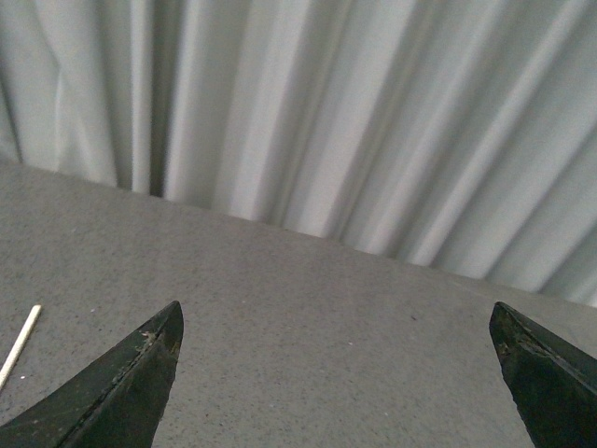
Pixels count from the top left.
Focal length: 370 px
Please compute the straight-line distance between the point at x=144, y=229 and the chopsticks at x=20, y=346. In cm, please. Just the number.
23.3
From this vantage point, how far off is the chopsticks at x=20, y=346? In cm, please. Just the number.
35.7
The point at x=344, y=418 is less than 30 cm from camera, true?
no
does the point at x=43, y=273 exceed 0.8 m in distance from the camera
no
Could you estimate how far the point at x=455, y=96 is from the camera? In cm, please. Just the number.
54.4
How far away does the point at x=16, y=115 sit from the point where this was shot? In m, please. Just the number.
0.574
